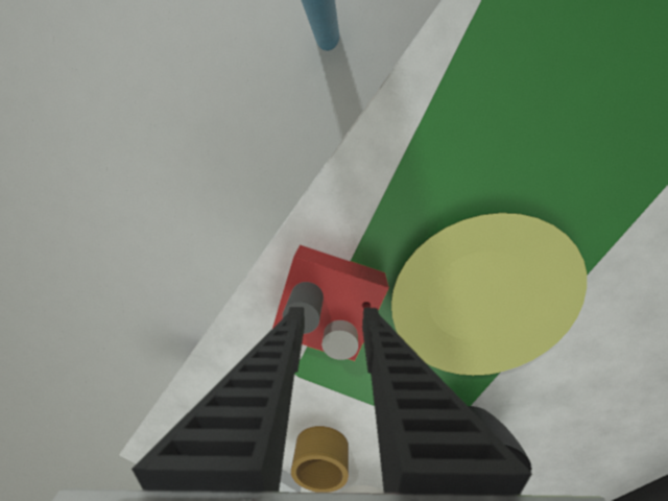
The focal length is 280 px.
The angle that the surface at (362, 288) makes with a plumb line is 90 degrees.
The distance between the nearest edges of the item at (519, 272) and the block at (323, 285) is 13mm.
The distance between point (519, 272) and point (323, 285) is 244mm.
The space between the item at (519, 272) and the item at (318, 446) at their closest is 212mm.
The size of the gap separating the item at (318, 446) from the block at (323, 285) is 188mm.
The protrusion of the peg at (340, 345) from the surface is 20mm.
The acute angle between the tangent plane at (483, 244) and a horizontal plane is 19 degrees.
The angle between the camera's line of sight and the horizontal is 68 degrees.
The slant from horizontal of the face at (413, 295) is 14 degrees.
